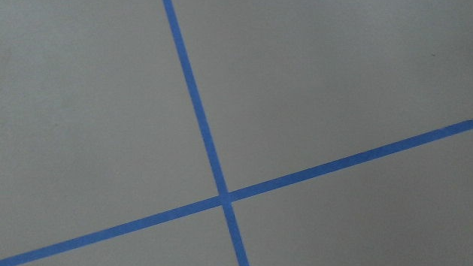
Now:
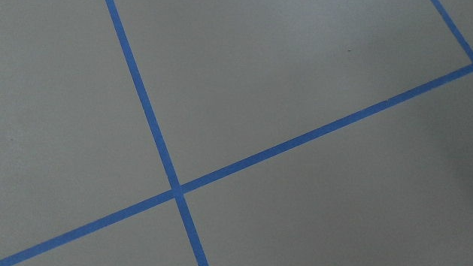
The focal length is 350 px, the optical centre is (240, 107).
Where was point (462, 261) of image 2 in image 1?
out of view
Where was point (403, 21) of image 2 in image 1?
out of view
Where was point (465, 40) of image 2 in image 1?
out of view
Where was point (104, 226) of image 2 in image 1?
[147, 225]
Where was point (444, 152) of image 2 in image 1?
out of view
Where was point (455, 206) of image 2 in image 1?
out of view
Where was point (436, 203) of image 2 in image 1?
out of view
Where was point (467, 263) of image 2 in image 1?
out of view
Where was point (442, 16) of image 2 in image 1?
out of view
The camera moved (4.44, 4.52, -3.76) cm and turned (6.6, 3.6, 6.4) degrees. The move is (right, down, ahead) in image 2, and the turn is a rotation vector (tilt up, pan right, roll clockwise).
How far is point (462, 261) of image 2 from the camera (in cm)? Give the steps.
Same point in image 1: out of view, so can't triangulate
Depth by eye ≈ 37.0 cm
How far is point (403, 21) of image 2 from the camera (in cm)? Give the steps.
Same point in image 1: out of view, so can't triangulate
Depth by eye ≈ 45.8 cm
